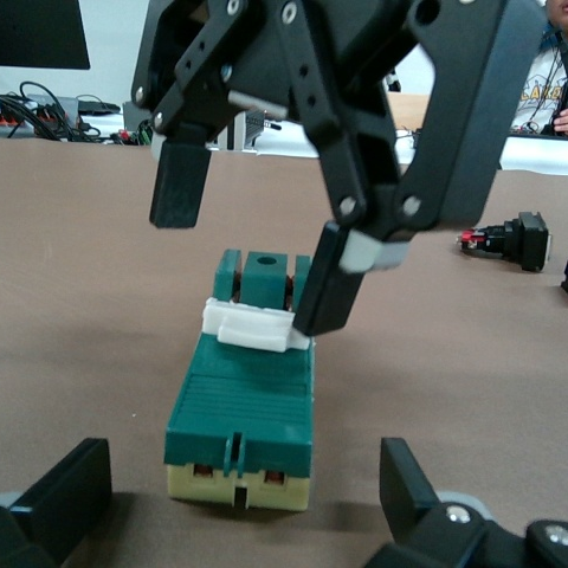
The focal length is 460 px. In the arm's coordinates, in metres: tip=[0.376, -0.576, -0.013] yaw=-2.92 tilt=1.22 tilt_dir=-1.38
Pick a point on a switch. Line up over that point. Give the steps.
Switch: pixel (243, 414)
Where the gripper would land: (245, 462)
Gap right in the picture: about -0.002 m
Gap up in the picture: about -0.012 m, after correcting for the viewing angle (in raw pixels, the point is above the landing spot)
Picture right, in the arm's axes = (cos(yaw), sin(yaw)) = (cos(-2.92), sin(-2.92)) = (-0.976, -0.220)
Picture up, in the arm's axes = (-sin(yaw), cos(yaw)) = (0.220, -0.976)
Move = gap right * picture right + gap up * picture up = -0.002 * (-0.976, -0.220) + (-0.012) * (0.220, -0.976) = (-0.001, 0.012) m
New position = tip + move = (0.376, -0.576) + (-0.001, 0.012) = (0.375, -0.564) m
Length of the move = sqrt((-0.001)^2 + 0.012^2) = 0.012 m
Lined up before the move (within 0.02 m)? 0.012 < 0.02, so yes
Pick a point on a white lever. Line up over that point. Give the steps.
White lever: pixel (247, 330)
Where the gripper would land: (245, 462)
Gap right in the picture: about -0.002 m
Gap up in the picture: about 0.014 m
Picture right, in the arm's axes = (cos(yaw), sin(yaw)) = (cos(-2.92), sin(-2.92)) = (-0.976, -0.220)
Picture up, in the arm's axes = (-sin(yaw), cos(yaw)) = (0.220, -0.976)
Move = gap right * picture right + gap up * picture up = -0.002 * (-0.976, -0.220) + 0.014 * (0.220, -0.976) = (0.005, -0.013) m
New position = tip + move = (0.376, -0.576) + (0.005, -0.013) = (0.381, -0.589) m
Length of the move = sqrt(0.005^2 + (-0.013)^2) = 0.014 m
Lined up before the move (within 0.02 m)? 0.014 < 0.02, so yes
